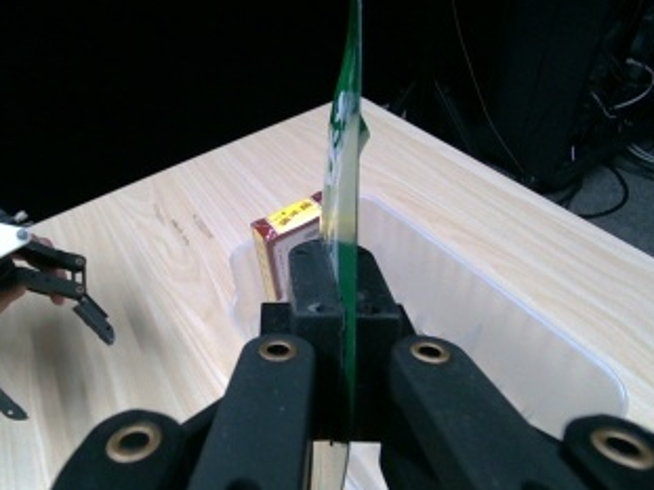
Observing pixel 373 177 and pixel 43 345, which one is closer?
pixel 43 345

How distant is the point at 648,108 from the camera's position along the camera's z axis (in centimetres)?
147.3

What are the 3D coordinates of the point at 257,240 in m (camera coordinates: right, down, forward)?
(-0.048, -0.003, 0.312)

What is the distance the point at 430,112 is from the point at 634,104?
0.568 metres

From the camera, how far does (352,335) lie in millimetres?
74

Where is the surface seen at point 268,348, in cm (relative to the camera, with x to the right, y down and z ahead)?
(-0.9, 1.6, 7.0)

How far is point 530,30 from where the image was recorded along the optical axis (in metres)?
1.253

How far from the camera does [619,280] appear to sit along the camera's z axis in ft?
1.368

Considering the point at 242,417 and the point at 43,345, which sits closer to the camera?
the point at 242,417

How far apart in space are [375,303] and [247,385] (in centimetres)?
2.9

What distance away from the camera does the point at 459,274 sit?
1.074ft

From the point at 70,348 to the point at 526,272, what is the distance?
421 mm

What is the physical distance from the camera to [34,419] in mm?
351

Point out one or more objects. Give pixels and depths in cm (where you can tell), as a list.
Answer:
- box (282, 236): 30.6 cm
- tub (486, 305): 31.8 cm
- packet (345, 188)

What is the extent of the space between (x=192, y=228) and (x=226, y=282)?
3.91 inches

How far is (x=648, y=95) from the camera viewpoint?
141.5 cm

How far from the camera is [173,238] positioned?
495 mm

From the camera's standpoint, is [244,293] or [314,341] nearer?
[314,341]
